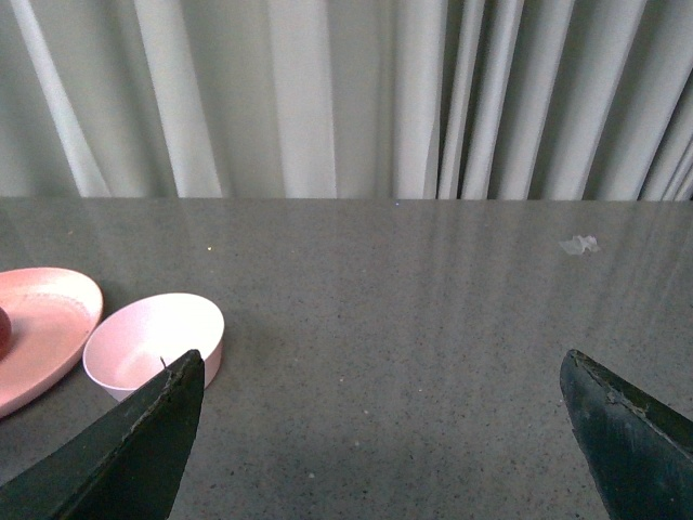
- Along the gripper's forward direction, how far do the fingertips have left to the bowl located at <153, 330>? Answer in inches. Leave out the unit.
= 10.2
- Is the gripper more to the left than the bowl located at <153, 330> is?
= No.
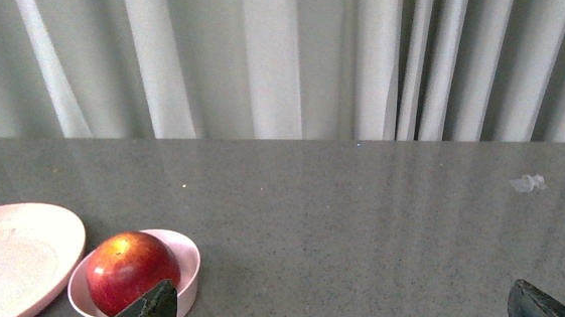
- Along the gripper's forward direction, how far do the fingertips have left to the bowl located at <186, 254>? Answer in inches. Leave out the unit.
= 10.0
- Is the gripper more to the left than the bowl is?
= No.
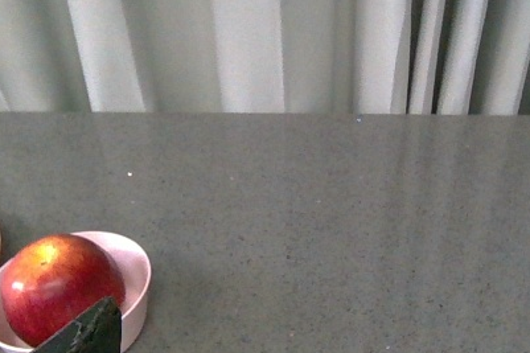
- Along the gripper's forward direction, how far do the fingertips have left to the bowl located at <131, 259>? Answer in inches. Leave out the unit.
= 10.1
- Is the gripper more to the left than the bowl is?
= No.
